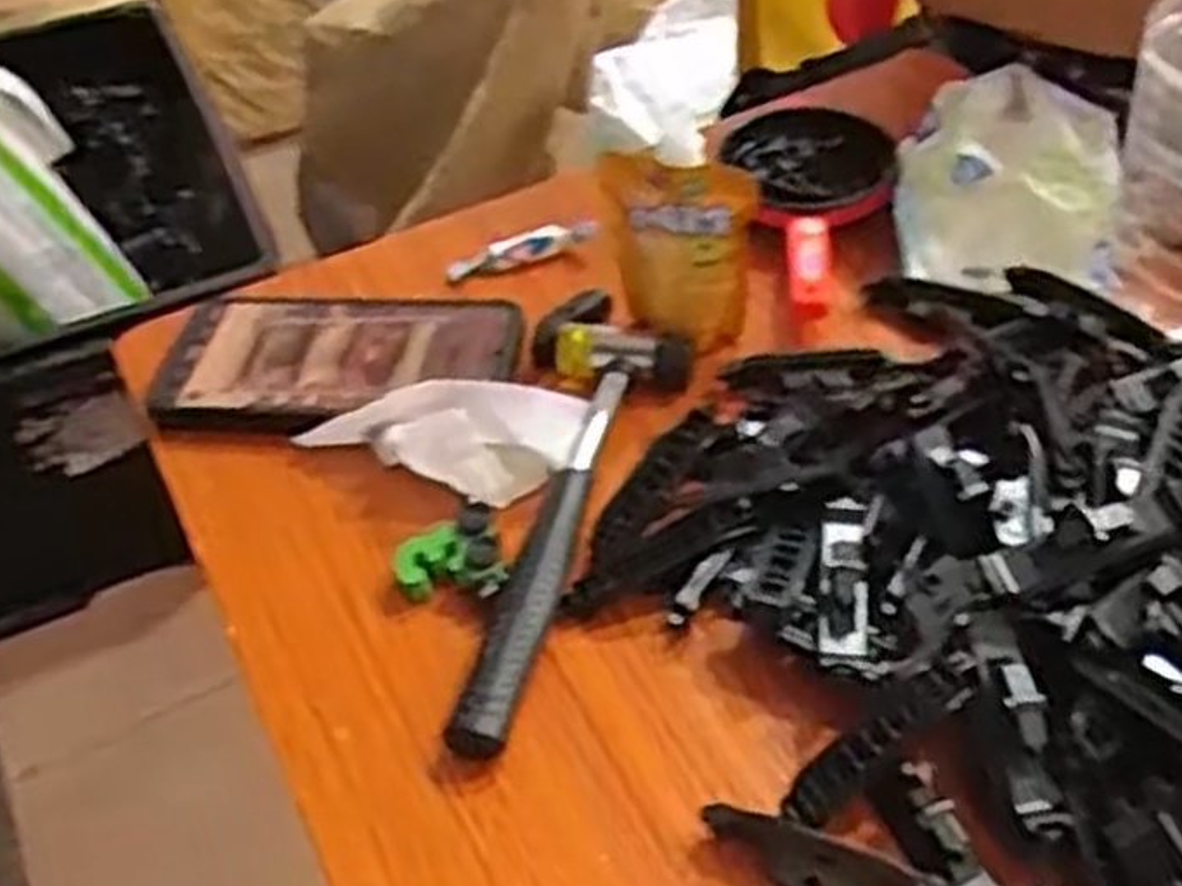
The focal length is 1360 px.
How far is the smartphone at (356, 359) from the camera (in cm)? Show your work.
Edge pixels: (158, 366), (519, 366)
True size parallel to the image plane ≈ 16.5 cm
Size in the image = 519 − 158 = 361 px
Depth = focal length × true size / size in the image = 1360 × 16.5 / 361 = 62.2 cm
